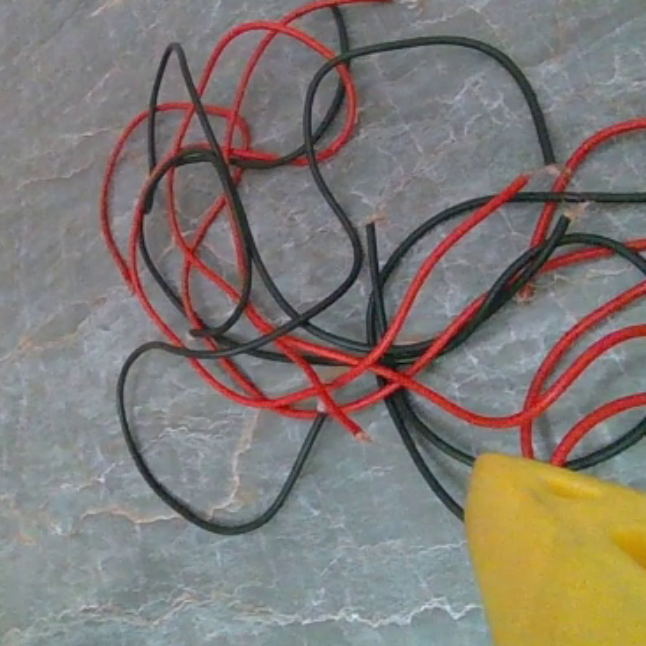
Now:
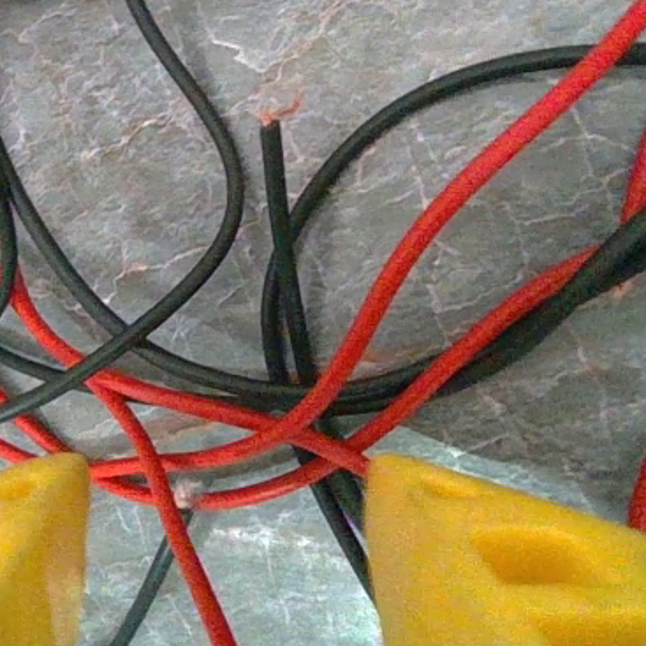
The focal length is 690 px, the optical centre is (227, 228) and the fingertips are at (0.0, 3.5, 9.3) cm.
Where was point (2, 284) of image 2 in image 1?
[242, 301]
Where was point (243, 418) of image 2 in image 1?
[348, 359]
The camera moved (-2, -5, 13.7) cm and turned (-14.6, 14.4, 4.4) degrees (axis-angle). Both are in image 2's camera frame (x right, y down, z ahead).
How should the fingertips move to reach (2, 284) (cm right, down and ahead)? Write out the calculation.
In image 1: (242, 301)
Lens distortion: small
Corrected for the turn = (242, 301) rotated by (14.6, -14.4, -4.4) degrees = (63, 128)
Shift in y = 128 - 284 = -156 px
Pixels from centre = 128 - 228 = -100 px
Depth = (focal length · move down - pixels from centre · move ahead) / shift = (690 · (-5) - (-100) · 13.7) / (-156) = (-3450 - (-1370)) / (-156) = -2080 / (-156) = 13.3 cm
Right of the camera = (x - centre x) · depth / focal length = (2 - 227) · 13.3 / 690 = -4.3 cm
Down from the camera = (y - centre y) · depth / focal length = (284 - 228) · 13.3 / 690 = 1.1 cm
Offset = (right, down, depth) - fingertips = (-4.3, 1.1, 13.3) - (0.0, 3.5, 9.3) = (-4.3, -2.4, 4.0) cm
Is that point where the fingertips would close? no
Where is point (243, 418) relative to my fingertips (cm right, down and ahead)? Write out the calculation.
In image 1: (348, 359)
Lens distortion: small
Corrected for the turn = (348, 359) rotated by (14.6, -14.4, -4.4) degrees = (175, 178)
Shift in y = 178 - 418 = -240 px
Pixels from centre = 178 - 228 = -50 px
Depth = (focal length · move down - pixels from centre · move ahead) / shift = (690 · (-5) - (-50) · 13.7) / (-240) = (-3450 - (-685)) / (-240) = -2765 / (-240) = 11.5 cm
Right of the camera = (x - centre x) · depth / focal length = (243 - 227) · 11.5 / 690 = 0.3 cm
Down from the camera = (y - centre y) · depth / focal length = (418 - 228) · 11.5 / 690 = 3.2 cm
Offset = (right, down, depth) - fingertips = (0.3, 3.2, 11.5) - (0.0, 3.5, 9.3) = (0.3, -0.3, 2.2) cm
Is that point where the fingertips would close? no
